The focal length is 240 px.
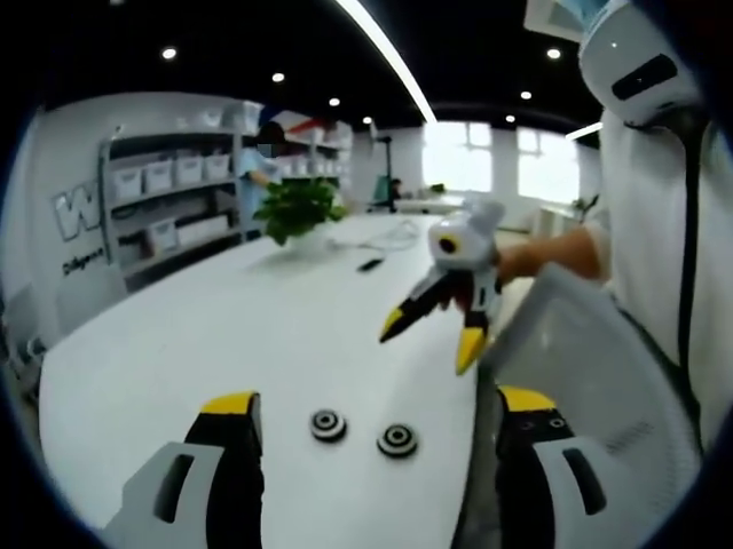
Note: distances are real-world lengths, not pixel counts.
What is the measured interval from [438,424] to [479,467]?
3.07 inches

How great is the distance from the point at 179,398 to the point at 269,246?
3.299 feet

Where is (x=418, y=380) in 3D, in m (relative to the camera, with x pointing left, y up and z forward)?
(-0.066, -0.143, 0.326)

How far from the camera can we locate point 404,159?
5.074m

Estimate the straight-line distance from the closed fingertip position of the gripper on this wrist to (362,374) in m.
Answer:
0.241

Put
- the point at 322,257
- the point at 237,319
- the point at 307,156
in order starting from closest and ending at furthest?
the point at 237,319 → the point at 322,257 → the point at 307,156

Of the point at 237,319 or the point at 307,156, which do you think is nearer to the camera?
the point at 237,319

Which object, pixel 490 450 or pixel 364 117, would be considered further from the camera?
pixel 364 117

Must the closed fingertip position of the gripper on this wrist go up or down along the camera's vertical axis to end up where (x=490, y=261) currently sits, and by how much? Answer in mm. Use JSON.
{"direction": "up", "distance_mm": 83}

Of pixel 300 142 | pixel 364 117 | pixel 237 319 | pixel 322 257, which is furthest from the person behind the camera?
pixel 364 117

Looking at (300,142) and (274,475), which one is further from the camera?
(300,142)

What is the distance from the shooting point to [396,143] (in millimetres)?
5029

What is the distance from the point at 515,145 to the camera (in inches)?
157.77

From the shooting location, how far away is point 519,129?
3827 mm

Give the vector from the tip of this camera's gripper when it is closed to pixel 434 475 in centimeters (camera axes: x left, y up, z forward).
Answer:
(-6.0, -14.2, 7.1)

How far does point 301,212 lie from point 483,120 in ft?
17.664

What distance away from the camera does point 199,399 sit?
0.266 metres

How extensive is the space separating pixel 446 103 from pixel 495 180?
1.941 metres

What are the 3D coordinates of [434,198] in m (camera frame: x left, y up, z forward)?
(-1.143, 1.536, 4.223)

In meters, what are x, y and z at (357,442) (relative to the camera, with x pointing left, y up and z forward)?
(0.017, -0.184, 0.234)

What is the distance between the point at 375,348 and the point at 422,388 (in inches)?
4.59

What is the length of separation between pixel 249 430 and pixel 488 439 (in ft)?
0.924

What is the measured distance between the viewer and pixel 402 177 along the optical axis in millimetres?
5220

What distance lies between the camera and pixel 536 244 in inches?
12.77

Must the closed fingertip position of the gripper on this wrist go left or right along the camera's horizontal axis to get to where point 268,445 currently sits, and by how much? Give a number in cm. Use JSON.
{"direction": "left", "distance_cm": 12.7}

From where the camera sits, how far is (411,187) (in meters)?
5.207

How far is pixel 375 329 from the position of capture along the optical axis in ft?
1.488
